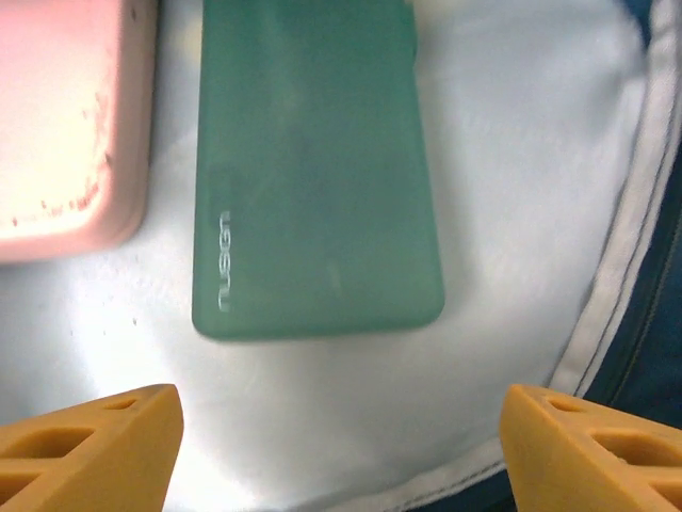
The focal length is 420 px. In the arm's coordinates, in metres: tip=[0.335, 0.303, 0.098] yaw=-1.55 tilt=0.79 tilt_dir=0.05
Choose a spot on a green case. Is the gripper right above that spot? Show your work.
Green case: at (315, 242)
Where the gripper would land: (345, 401)
Offset right in the picture ≈ -0.009 m
Offset up in the picture ≈ 0.046 m
Picture right, in the arm's axes = (cos(yaw), sin(yaw)) = (cos(-1.55), sin(-1.55)) = (0.021, -1.000)
Picture up, in the arm's axes = (-sin(yaw), cos(yaw)) = (1.000, 0.021)
Move = offset right × picture right + offset up × picture up = -0.009 × (0.021, -1.000) + 0.046 × (1.000, 0.021) = (0.046, 0.010) m
Goal = tip + move = (0.335, 0.303) + (0.046, 0.010) = (0.381, 0.313) m
Length of the move = √(0.046² + 0.010²) = 0.047 m
Lined up (within 0.02 m)? 0.047 ≥ 0.02, so no
